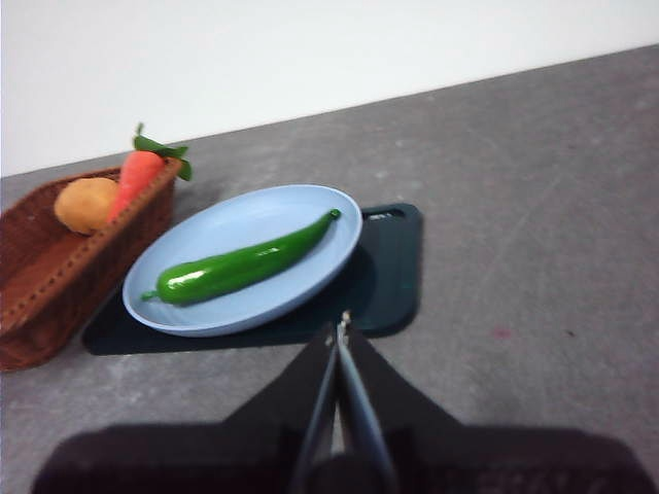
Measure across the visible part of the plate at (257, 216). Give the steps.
Real span ≈ 18.6 cm
Edge pixels: (132, 314), (358, 208)
Span in pixels = √((358 − 132)² + (314 − 208)²) = 250 px
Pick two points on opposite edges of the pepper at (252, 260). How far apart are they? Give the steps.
Real span ≈ 15.0 cm
Edge pixels: (144, 300), (324, 235)
Span in pixels = √((324 − 144)² + (300 − 235)²) = 191 px
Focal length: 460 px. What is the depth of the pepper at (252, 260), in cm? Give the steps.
Depth = focal length × real span / span in pixels = 460 × 15.0 / 191 = 36.1 cm
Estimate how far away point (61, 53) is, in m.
0.744
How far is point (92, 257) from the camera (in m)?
0.371
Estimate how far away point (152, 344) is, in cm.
33.9
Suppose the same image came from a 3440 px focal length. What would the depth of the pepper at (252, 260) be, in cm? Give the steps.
Depth = focal length × real span / span in pixels = 3440 × 15.0 / 191 = 270.2 cm
